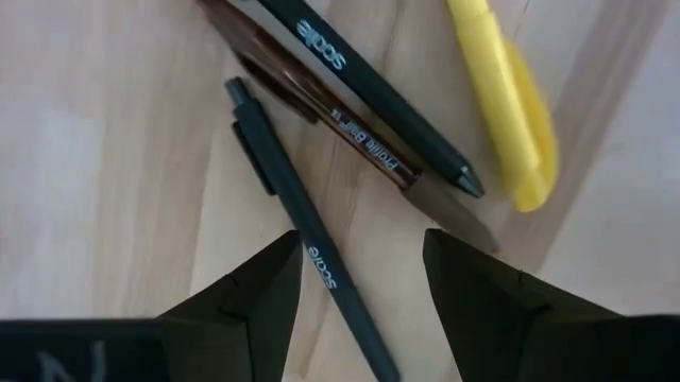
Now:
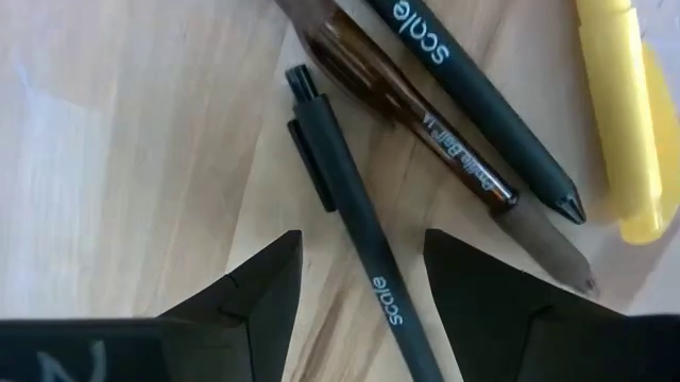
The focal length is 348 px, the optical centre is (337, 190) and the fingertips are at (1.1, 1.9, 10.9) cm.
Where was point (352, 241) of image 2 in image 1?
[290, 219]
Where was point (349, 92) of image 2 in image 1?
[275, 95]
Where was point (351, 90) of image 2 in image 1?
[276, 94]
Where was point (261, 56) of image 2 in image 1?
[208, 71]
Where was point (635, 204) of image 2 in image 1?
[520, 175]
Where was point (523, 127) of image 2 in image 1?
[416, 115]
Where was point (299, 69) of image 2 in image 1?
[234, 81]
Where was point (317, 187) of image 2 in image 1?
[259, 176]
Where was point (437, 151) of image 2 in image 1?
[347, 138]
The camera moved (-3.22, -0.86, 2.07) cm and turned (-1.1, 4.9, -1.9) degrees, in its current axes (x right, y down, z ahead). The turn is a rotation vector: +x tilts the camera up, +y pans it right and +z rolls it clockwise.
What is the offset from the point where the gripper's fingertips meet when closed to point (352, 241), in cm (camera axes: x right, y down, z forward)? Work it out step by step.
In image 1: (290, 219)
Lens distortion: small
With the camera's turn undone = (290, 219) rotated by (1.1, -4.9, 1.9) degrees = (259, 211)
Parallax in x = 259 - 352 = -93 px
Pixels from centre = 259 - 337 = -78 px
Depth = (focal length * move right - pixels from centre * move ahead) / parallax = (348 * (-3.22) - (-78) * 2.07) / (-93) = (-1120.56 - (-161.46)) / (-93) = -959.1 / (-93) = 10.3 cm
Right of the camera = (x - centre x) * depth / focal length = (352 - 337) * 10.3 / 348 = 0.4 cm
Down from the camera = (y - centre y) * depth / focal length = (241 - 190) * 10.3 / 348 = 1.5 cm
Offset = (right, down, depth) - fingertips = (0.4, 1.5, 10.3) - (1.1, 1.9, 10.9) = (-0.7, -0.4, -0.6) cm
Between the fingers? yes
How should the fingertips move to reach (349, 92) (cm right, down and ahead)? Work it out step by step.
In image 1: (275, 95)
Lens distortion: small
With the camera's turn undone = (275, 95) rotated by (1.1, -4.9, 1.9) degrees = (247, 83)
Parallax in x = 247 - 349 = -102 px
Pixels from centre = 247 - 337 = -90 px
Depth = (focal length * move right - pixels from centre * move ahead) / parallax = (348 * (-3.22) - (-90) * 2.07) / (-102) = (-1120.56 - (-186.3)) / (-102) = -934.26 / (-102) = 9.2 cm
Right of the camera = (x - centre x) * depth / focal length = (349 - 337) * 9.2 / 348 = 0.3 cm
Down from the camera = (y - centre y) * depth / focal length = (92 - 190) * 9.2 / 348 = -2.6 cm
Offset = (right, down, depth) - fingertips = (0.3, -2.6, 9.2) - (1.1, 1.9, 10.9) = (-0.8, -4.5, -1.7) cm
Between the fingers? no
